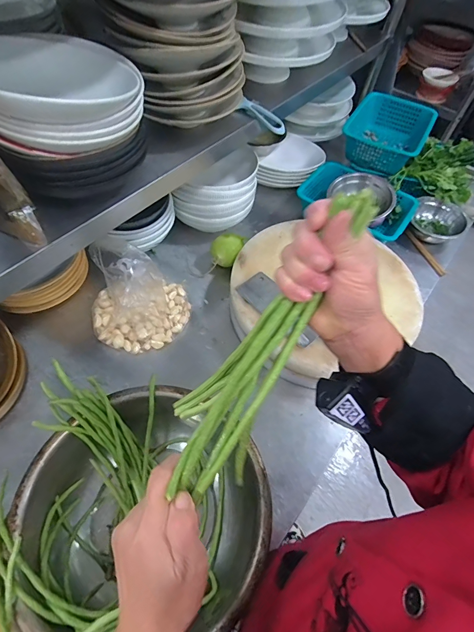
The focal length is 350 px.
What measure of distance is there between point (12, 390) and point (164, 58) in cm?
65.7

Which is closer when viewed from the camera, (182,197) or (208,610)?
(208,610)

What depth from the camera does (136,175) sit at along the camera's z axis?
59.7cm

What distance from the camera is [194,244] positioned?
0.973m

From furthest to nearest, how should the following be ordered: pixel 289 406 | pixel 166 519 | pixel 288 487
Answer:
pixel 289 406 → pixel 288 487 → pixel 166 519

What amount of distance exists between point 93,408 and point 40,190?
329mm

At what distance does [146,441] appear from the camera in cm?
58.7

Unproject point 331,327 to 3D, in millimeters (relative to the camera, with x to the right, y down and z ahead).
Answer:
(80, 9, 295)

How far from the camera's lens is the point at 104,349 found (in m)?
0.761

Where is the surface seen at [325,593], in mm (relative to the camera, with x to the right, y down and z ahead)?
(70, 219, 274)

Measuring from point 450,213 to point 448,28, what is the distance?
1505 mm

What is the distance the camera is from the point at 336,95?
3.662 feet

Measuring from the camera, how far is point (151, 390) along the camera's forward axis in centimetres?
57.7

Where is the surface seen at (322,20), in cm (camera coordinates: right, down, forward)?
(19.2, -66.5, 78.1)

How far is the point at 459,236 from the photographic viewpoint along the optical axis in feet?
3.160

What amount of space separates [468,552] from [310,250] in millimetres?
218

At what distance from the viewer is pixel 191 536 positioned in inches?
9.97

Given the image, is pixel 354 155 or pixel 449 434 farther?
pixel 354 155

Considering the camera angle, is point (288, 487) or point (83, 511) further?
point (288, 487)

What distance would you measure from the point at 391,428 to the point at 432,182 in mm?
944

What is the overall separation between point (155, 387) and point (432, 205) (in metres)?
0.972

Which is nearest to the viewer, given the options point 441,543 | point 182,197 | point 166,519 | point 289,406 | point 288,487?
point 441,543

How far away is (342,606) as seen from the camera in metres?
0.252
